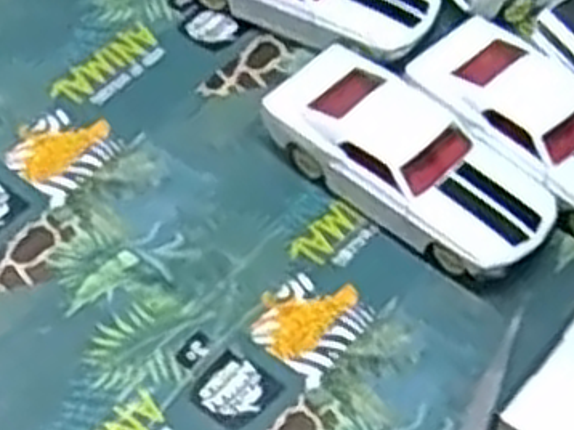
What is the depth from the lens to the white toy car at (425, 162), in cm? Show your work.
Edges: (282, 80), (535, 251)
Physical size parallel to the image plane ≈ 12.9 cm
Apparent size = sqrt((535 - 282)^2 + (251 - 80)^2) = 305 px
Focal length ≈ 1170 px
Depth = focal length * physical size / apparent size = 1170 * 12.9 / 305 = 49.5 cm
